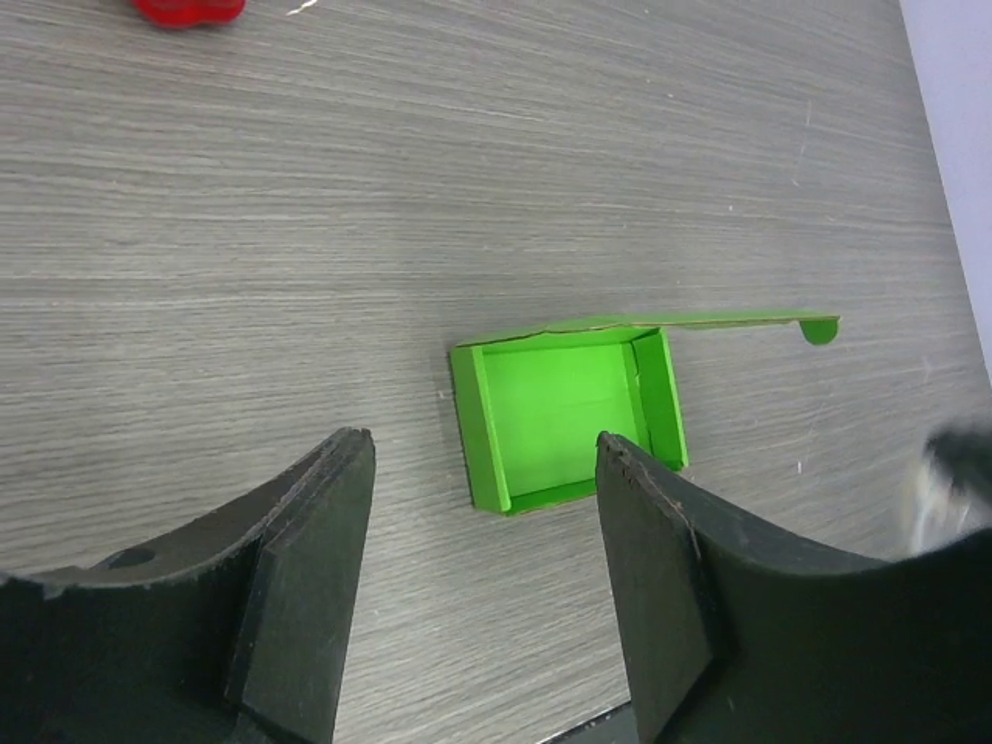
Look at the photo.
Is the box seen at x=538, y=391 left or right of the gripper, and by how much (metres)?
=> Best guess: 0.026 m to the right.
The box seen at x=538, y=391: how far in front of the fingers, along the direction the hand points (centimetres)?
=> 11.9 cm.
